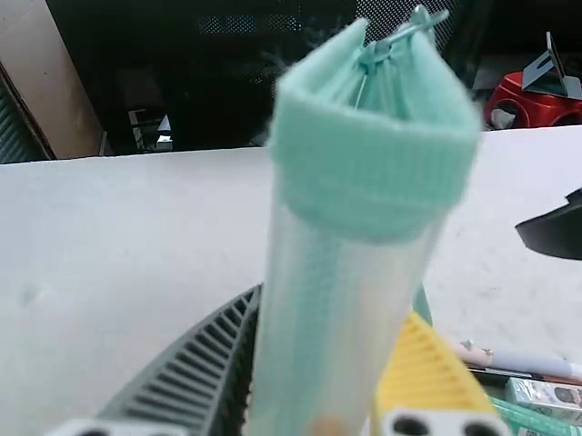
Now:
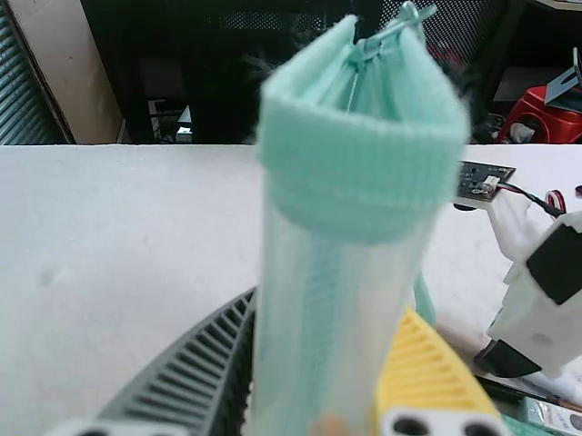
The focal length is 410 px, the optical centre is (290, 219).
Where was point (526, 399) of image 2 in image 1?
[512, 379]
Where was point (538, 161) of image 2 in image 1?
[515, 146]
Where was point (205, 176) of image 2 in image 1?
[186, 183]
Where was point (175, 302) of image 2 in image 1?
[161, 311]
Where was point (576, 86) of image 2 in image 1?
[551, 70]
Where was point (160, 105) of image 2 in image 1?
[141, 115]
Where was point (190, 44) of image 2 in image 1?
[163, 52]
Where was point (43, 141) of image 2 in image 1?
[22, 158]
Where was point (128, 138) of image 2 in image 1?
[110, 150]
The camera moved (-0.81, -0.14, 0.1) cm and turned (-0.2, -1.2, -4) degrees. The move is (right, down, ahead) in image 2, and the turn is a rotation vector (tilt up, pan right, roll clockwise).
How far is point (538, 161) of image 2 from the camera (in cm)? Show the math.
Same point in image 1: (515, 146)
Lens distortion: small
Corrected for the turn = (515, 146) rotated by (0.2, 1.2, 4) degrees = (531, 160)
Shift in x = 531 - 538 = -7 px, too small to triangulate
Depth by eye ~ 49.1 cm
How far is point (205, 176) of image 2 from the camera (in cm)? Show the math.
Same point in image 1: (186, 183)
Lens distortion: small
Corrected for the turn = (186, 183) rotated by (0.2, 1.2, 4) degrees = (198, 175)
Shift in x = 198 - 205 = -7 px, too small to triangulate
Depth by eye ~ 42.3 cm
